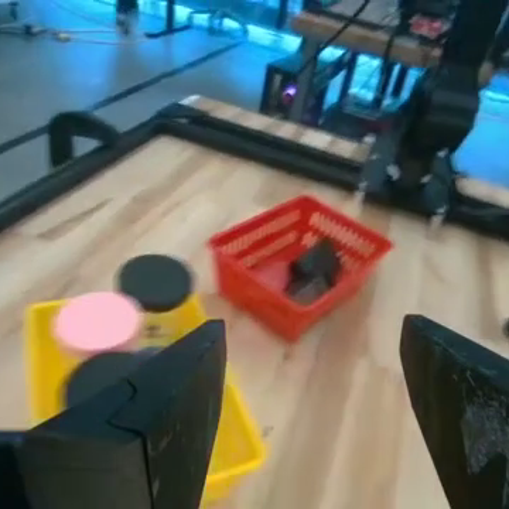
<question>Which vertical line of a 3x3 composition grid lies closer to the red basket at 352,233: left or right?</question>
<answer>right</answer>
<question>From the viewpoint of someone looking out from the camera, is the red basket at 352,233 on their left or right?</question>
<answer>right</answer>
